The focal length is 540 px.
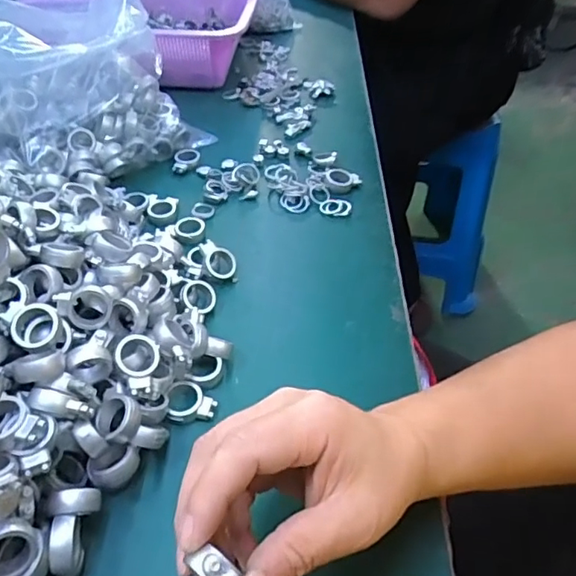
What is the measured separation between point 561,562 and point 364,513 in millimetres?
320

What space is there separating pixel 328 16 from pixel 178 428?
0.68 metres

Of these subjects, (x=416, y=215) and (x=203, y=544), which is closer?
(x=203, y=544)

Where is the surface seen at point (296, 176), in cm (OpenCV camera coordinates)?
(0.8, -10.7, 51.2)

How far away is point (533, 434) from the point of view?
295 mm

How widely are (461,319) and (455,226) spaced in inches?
8.82

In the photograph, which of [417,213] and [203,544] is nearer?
[203,544]

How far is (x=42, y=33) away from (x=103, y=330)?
374 millimetres

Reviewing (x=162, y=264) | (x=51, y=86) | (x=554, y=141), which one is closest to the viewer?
(x=162, y=264)

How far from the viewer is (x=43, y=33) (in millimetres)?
513

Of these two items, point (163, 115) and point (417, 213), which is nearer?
point (163, 115)

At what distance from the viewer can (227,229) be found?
1.518 feet

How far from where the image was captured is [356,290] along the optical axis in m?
0.42

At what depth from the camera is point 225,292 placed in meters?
0.41

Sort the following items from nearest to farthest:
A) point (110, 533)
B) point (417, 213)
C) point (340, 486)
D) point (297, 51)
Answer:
point (340, 486), point (110, 533), point (297, 51), point (417, 213)

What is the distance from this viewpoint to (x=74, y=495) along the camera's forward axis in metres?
0.27

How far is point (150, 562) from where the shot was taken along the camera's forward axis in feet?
0.93

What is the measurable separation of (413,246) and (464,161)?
8.44 inches

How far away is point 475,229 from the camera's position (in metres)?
1.21

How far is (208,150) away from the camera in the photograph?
540 mm

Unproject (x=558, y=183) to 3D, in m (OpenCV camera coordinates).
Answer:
(0.796, -0.312, 1.640)

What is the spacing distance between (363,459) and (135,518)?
13.9cm

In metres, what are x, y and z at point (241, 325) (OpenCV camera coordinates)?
(-0.034, 0.026, 0.390)
